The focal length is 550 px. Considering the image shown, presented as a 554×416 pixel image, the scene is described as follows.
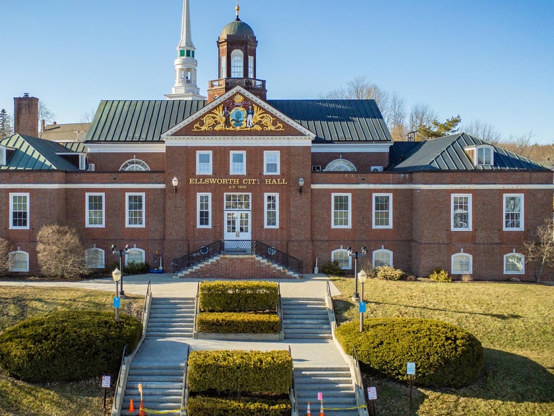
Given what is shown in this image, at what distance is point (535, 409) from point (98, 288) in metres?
18.0

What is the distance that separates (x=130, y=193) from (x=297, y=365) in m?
16.6

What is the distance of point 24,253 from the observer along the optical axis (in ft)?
97.1

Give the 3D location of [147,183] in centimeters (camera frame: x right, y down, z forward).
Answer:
(-734, -140, 3089)

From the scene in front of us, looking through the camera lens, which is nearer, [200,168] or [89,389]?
[89,389]

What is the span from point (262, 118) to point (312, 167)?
604 centimetres

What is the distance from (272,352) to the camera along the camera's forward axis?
1723cm

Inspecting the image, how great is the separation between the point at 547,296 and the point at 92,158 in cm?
2610

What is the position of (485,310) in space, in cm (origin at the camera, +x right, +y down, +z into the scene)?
(863, 426, 2373)

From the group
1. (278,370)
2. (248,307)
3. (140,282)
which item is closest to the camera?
(278,370)

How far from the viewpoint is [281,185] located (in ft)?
102

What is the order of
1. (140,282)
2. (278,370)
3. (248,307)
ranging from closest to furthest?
(278,370) → (248,307) → (140,282)

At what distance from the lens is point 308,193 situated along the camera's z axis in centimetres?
3102

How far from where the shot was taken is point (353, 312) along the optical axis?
23.0 meters

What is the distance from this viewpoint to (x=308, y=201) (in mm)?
31007

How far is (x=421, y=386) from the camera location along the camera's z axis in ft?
58.4

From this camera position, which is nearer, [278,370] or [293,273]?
[278,370]

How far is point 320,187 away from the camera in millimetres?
31483

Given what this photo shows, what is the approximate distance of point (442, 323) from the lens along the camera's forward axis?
19.8 metres

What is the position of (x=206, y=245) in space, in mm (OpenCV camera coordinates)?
(-3881, 2054, 30339)

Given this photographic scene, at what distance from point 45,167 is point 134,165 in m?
5.78

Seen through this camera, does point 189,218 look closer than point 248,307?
No

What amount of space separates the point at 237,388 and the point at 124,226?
16.9 metres
